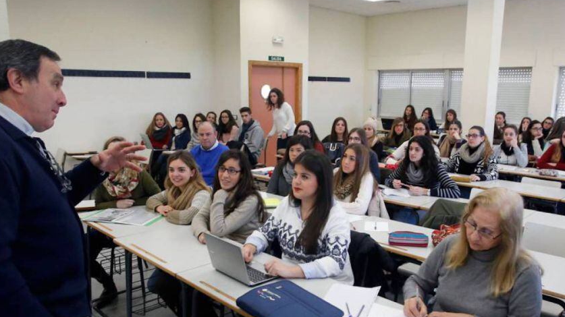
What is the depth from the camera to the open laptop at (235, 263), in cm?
222.1
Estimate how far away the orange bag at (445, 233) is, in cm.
286.1
